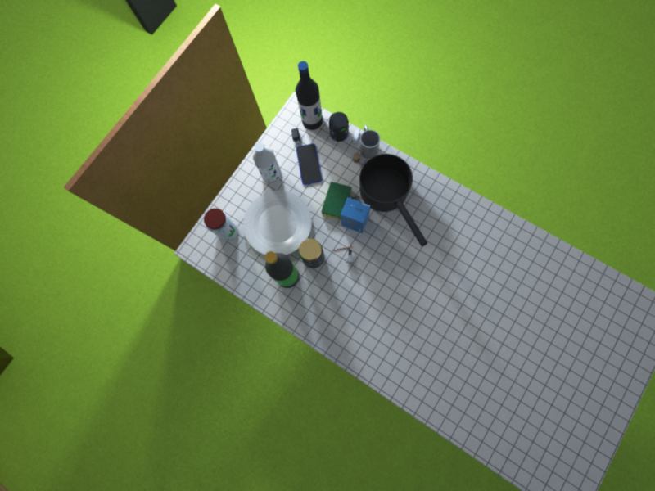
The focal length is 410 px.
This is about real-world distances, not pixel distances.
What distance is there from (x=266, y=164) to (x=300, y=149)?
20.0cm

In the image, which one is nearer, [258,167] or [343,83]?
[258,167]

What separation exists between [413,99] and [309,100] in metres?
1.059

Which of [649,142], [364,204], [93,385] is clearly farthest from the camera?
[649,142]

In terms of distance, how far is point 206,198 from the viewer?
6.313 ft

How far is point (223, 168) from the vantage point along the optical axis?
1.915 metres

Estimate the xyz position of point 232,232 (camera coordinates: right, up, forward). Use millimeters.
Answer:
(-312, 42, 1356)

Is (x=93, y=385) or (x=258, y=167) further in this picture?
(x=93, y=385)

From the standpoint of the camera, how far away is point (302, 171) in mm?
1444

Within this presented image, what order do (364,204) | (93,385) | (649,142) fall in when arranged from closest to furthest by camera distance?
(364,204)
(93,385)
(649,142)

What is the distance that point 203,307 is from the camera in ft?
6.499

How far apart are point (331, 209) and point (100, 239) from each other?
1366 millimetres

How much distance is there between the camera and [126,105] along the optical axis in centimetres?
228.1

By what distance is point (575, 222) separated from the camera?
6.484 feet

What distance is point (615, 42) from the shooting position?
2201 millimetres

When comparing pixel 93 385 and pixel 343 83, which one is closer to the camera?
pixel 93 385

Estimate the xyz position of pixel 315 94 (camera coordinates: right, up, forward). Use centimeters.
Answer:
(-3.7, 47.6, 130.8)

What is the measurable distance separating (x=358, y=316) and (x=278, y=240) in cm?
36.4

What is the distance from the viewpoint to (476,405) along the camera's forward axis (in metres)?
1.235

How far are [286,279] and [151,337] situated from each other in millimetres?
1082

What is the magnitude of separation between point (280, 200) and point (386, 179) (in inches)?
14.64

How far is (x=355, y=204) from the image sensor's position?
4.224ft

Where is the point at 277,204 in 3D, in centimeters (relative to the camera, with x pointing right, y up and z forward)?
(-17.3, 13.9, 142.3)
